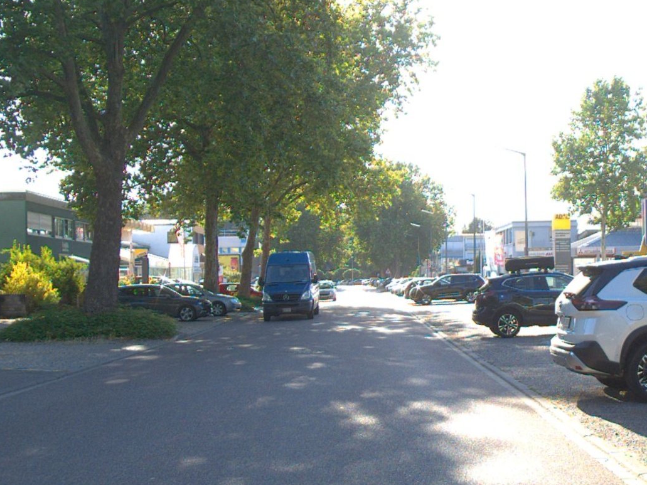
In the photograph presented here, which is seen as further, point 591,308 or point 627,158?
point 627,158

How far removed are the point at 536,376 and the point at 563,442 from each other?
595 cm

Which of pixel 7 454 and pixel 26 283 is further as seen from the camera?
pixel 26 283

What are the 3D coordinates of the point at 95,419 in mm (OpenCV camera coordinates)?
(-2335, 1738, 10572)

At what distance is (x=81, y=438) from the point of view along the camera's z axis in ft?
30.1

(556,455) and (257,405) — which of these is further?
(257,405)

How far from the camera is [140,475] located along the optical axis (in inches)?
283

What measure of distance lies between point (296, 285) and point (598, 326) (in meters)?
28.6

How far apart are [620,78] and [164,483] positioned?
224 feet

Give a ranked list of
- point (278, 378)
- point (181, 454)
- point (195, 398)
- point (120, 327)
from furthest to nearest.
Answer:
point (120, 327), point (278, 378), point (195, 398), point (181, 454)

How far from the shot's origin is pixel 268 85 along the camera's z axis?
28004mm

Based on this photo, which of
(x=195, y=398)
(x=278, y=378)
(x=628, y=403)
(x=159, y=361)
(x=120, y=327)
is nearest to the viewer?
(x=628, y=403)

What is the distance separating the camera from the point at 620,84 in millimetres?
70239

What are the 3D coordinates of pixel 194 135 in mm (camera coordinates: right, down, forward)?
(-6923, -5539, 55693)

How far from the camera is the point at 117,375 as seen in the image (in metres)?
16.4

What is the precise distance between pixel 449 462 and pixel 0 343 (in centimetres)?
1963

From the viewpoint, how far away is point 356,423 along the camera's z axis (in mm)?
9902

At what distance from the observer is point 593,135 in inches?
2801

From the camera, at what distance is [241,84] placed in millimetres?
28470

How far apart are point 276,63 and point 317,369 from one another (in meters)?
13.0

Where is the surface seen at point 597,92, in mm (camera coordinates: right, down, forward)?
(19340, -10086, 70661)

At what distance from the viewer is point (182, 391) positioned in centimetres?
1309

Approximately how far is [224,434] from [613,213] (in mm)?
63844
